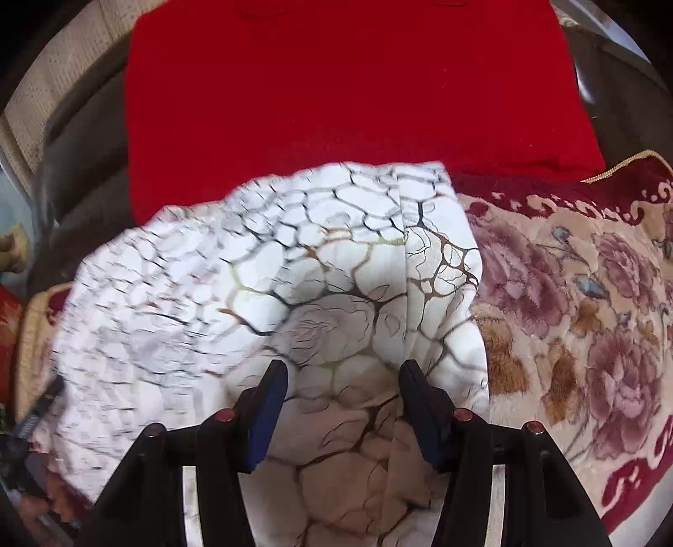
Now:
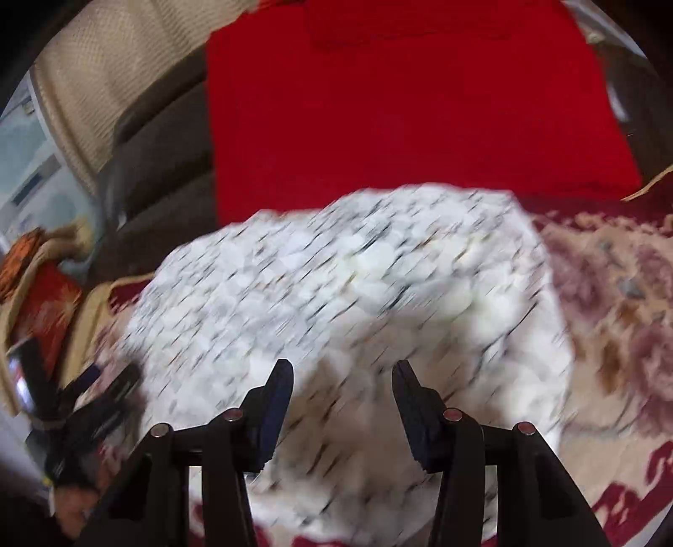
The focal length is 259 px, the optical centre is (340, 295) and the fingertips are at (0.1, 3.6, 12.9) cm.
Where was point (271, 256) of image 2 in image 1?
[164, 263]
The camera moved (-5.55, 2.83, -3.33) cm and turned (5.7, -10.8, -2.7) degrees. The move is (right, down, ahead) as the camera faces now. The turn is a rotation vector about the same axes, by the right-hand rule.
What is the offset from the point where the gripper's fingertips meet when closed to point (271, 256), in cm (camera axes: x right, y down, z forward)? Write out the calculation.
In image 1: (164, 263)
Lens distortion: too large to triangulate
Depth ~ 28.9 cm
Right of the camera ~ -8.1 cm
Down from the camera ~ -4.5 cm
Offset = (right, down, depth) - fingertips = (-8.1, -4.5, 28.9) - (0.1, 3.6, 12.9) = (-8.2, -8.1, 16.0) cm
If I closed now, would that point be between the fingertips? no
